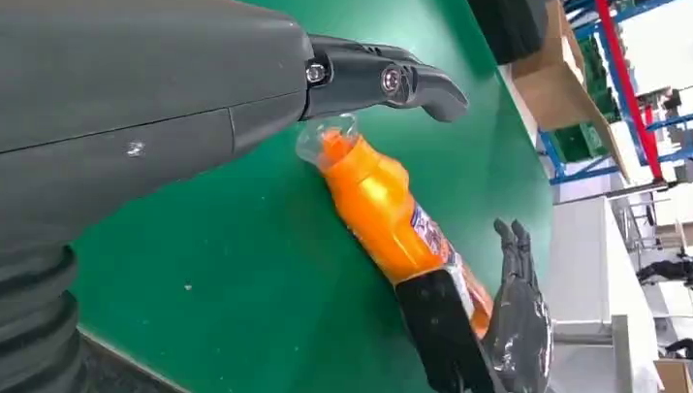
The front-to-back separation from the orange bottle at (379, 210) back to point (492, 276) is 10 inches.
Measured point to point, point (396, 211) and point (146, 382) are 9 inches apart.
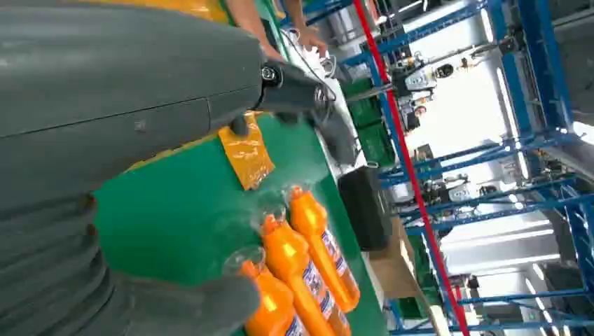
Measured point to point, point (363, 192) and point (237, 265) are 22 inches apart.
